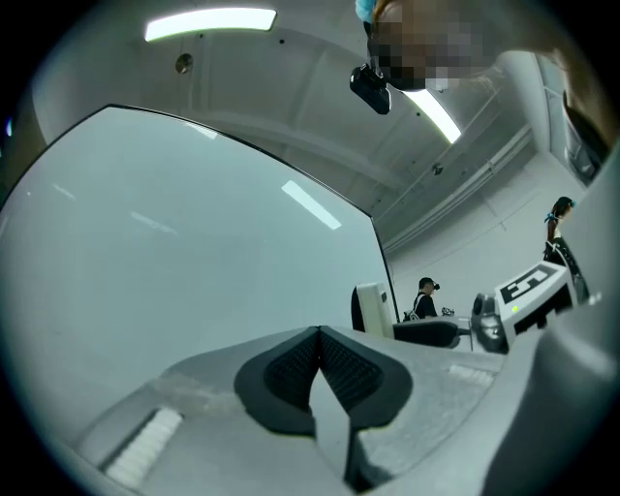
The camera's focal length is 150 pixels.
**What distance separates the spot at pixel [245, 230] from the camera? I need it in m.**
0.347m

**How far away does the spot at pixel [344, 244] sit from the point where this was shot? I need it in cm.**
56.7cm

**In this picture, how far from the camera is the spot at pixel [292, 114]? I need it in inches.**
65.9in

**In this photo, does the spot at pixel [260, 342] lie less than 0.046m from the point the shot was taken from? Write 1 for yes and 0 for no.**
0

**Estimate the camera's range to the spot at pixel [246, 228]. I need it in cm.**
35.1cm

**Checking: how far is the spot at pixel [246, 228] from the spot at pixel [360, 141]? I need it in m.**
2.577m

